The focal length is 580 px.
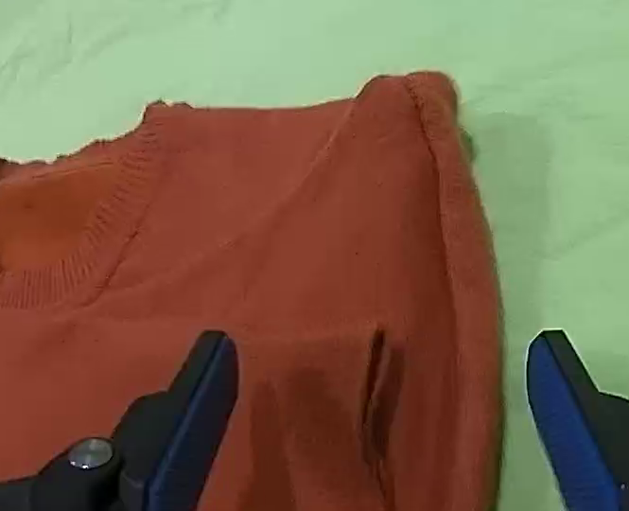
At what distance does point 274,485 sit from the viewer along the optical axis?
0.133 m

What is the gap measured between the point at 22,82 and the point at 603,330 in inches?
14.61

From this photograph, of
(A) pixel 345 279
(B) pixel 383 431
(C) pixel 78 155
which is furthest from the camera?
(C) pixel 78 155

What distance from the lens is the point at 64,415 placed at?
0.643 ft

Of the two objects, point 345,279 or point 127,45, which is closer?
point 345,279

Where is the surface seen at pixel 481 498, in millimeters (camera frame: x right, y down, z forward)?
(34, 52, 113)

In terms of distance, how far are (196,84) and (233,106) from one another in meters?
0.032

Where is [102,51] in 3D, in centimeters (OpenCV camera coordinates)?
(-12.5, -11.3, 30.7)

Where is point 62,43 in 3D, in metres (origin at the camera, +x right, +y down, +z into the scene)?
(-0.165, -0.130, 0.333)

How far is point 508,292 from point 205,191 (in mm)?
118

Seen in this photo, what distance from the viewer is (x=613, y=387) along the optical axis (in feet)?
0.362

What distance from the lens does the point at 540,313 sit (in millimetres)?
127

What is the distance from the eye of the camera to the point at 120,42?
30.1 cm

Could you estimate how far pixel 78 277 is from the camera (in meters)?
0.230

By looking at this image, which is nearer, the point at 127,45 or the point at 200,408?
the point at 200,408

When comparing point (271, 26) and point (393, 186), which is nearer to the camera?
point (393, 186)

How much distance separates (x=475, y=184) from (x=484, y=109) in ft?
0.082

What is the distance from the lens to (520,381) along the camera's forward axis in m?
0.123

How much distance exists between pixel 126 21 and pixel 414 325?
10.42 inches

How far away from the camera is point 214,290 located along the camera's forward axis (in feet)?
0.603

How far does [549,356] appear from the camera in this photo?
10.0 cm

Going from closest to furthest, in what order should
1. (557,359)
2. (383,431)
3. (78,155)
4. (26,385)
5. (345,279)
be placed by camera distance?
1. (557,359)
2. (383,431)
3. (345,279)
4. (26,385)
5. (78,155)

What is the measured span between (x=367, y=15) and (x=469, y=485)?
0.555ft
